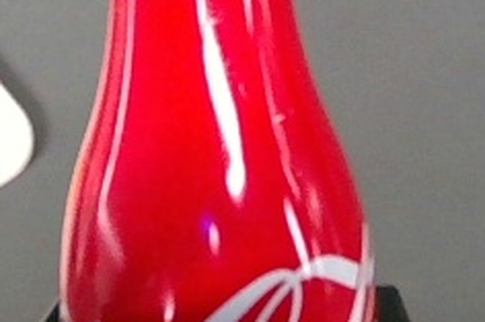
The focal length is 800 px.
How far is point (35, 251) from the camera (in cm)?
55.1
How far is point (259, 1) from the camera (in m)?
0.113
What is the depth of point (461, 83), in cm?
53.8
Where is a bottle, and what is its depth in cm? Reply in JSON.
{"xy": [218, 316], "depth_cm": 10.4}
